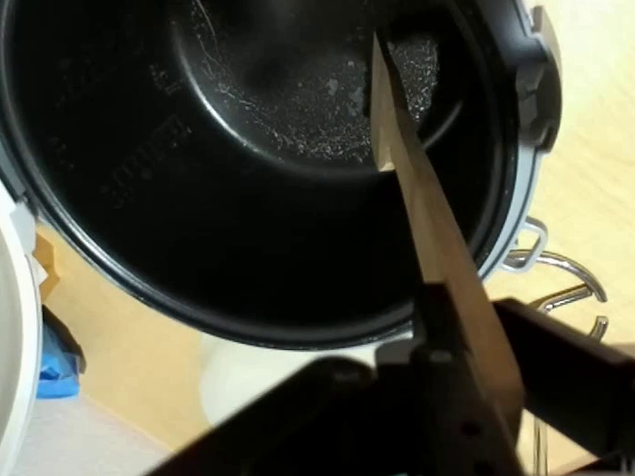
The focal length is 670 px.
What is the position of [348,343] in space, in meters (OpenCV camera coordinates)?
(0.017, 0.056, 0.348)

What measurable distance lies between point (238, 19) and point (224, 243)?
0.457 ft

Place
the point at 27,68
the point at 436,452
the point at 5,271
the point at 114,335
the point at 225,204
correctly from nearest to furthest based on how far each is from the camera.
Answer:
the point at 436,452, the point at 27,68, the point at 5,271, the point at 225,204, the point at 114,335

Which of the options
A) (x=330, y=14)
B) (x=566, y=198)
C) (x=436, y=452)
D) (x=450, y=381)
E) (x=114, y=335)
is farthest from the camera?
(x=114, y=335)

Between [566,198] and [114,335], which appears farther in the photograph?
[114,335]

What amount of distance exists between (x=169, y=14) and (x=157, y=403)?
0.52 meters

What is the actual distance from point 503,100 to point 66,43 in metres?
0.22

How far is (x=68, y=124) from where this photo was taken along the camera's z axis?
35.5 centimetres

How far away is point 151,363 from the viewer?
30.12 inches

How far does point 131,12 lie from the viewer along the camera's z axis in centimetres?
38.9

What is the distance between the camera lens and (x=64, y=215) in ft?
1.15

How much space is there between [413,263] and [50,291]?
51.2 cm

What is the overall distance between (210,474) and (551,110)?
20.6cm

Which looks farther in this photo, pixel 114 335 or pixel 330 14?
pixel 114 335

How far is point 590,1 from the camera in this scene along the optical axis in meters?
0.42

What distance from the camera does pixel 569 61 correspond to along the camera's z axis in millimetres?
449

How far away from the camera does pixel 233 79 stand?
44.2 centimetres

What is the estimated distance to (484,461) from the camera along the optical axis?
0.09 metres

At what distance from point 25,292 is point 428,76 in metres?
0.26

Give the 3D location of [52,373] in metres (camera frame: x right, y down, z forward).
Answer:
(-0.281, 0.144, 0.717)

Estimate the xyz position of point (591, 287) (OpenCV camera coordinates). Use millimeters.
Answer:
(229, 42, 545)

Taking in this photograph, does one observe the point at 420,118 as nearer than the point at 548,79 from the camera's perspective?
No

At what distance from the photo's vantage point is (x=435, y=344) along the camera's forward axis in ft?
0.43
